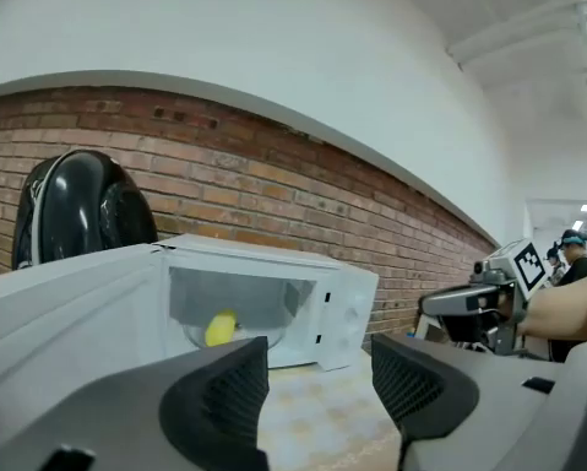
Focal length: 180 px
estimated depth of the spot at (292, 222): 65.0 cm
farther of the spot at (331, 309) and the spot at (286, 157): the spot at (286, 157)
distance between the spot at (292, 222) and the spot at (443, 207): 104.1 cm
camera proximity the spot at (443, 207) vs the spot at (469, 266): the spot at (443, 207)
